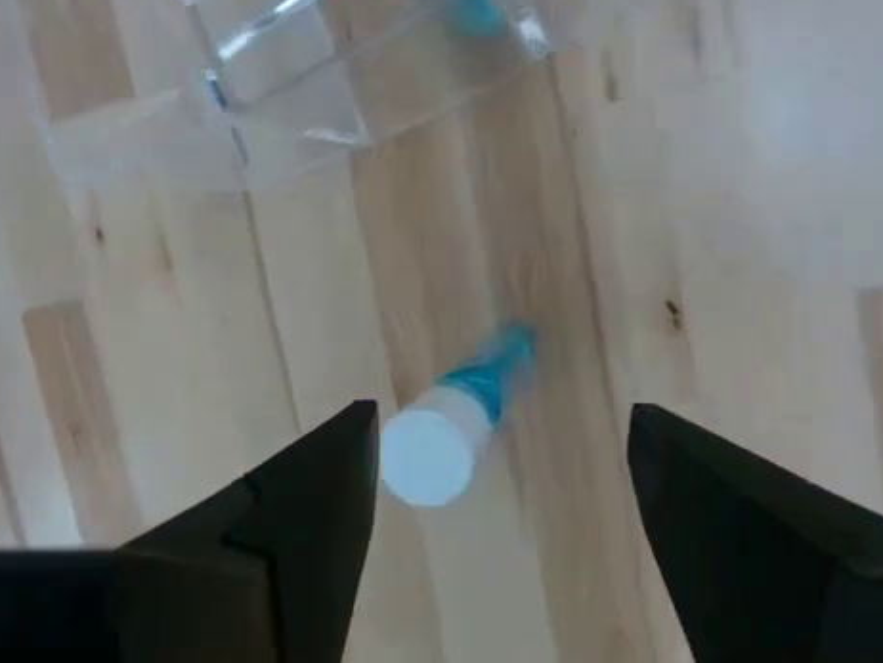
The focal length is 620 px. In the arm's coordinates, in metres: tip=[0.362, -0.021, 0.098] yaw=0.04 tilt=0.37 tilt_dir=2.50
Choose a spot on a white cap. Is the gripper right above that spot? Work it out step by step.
White cap: pixel (430, 451)
Spot straight below the gripper: (567, 337)
Offset right in the image ≈ -0.021 m
Offset up in the image ≈ -0.013 m
Image right, in the arm's axes = (cos(yaw), sin(yaw)) = (cos(0.04), sin(0.04)) = (0.999, 0.040)
Image up, in the arm's axes = (-sin(yaw), cos(yaw)) = (-0.040, 0.999)
Move = offset right × image right + offset up × image up = -0.021 × (0.999, 0.040) + (-0.013) × (-0.040, 0.999) = (-0.020, -0.014) m
Target = tip + move = (0.362, -0.021) + (-0.020, -0.014) = (0.342, -0.035) m
Distance to move = √((-0.020)² + (-0.014)²) = 0.024 m
Lined up (within 0.02 m)? 0.024 ≥ 0.02, so no
